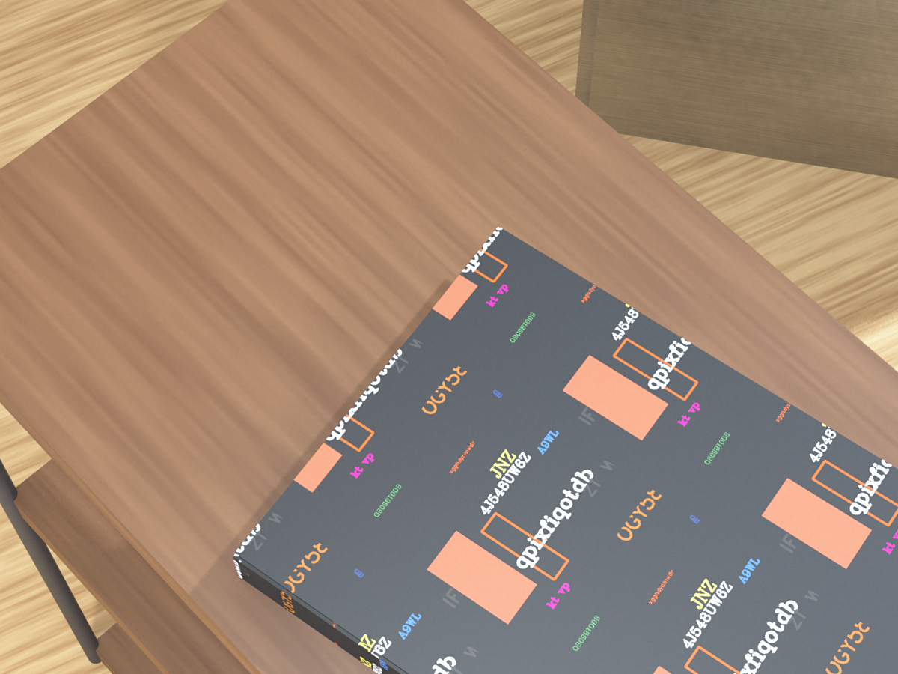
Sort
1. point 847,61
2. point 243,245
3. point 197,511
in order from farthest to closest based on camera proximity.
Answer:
point 847,61, point 243,245, point 197,511

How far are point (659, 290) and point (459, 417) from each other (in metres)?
0.079

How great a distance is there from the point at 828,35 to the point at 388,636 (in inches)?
21.18

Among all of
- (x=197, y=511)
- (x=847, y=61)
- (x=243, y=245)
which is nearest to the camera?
(x=197, y=511)

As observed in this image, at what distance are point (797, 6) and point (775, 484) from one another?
1.515ft

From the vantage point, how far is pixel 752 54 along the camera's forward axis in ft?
3.230

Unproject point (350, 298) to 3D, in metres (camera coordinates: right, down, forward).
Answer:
(-0.030, -0.012, 0.582)

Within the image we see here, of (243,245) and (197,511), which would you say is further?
(243,245)

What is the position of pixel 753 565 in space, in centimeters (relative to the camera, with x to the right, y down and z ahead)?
(8.3, 6.2, 52.5)

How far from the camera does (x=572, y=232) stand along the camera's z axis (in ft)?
1.943

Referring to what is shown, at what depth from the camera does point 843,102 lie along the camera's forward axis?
3.300 ft

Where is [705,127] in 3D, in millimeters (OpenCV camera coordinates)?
(139, -113, 1051)

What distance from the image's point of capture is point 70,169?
60.4 cm

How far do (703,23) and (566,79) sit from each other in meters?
0.134

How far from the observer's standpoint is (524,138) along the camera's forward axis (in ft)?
1.994

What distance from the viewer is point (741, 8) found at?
0.954m

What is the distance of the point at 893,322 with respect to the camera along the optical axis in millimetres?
1018

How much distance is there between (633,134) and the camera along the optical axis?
1.070m

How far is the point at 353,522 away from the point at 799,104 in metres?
0.554

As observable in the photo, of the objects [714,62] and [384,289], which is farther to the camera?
[714,62]

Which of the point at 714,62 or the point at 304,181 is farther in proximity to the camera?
the point at 714,62

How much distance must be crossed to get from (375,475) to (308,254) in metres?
0.085

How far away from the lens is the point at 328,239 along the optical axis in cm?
59.2
